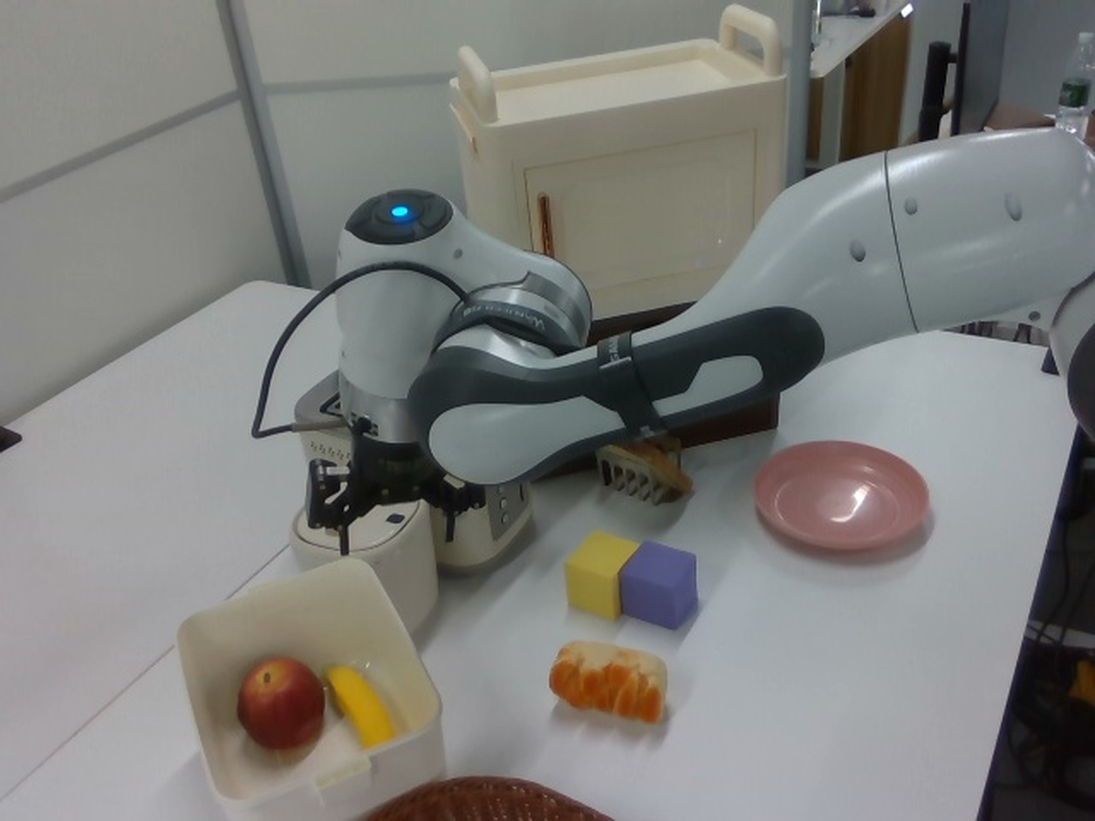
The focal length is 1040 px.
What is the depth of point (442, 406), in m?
0.631
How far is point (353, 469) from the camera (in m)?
0.839
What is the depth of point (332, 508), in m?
0.880
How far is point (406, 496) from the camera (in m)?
0.873
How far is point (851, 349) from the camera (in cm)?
61.7
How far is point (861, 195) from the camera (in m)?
0.587
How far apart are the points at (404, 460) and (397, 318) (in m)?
0.148
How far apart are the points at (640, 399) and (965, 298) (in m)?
0.190
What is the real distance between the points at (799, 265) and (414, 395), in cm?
24.4
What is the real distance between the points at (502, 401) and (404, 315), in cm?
11.3
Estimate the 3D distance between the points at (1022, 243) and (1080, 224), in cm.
3.0
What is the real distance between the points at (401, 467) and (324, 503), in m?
0.088
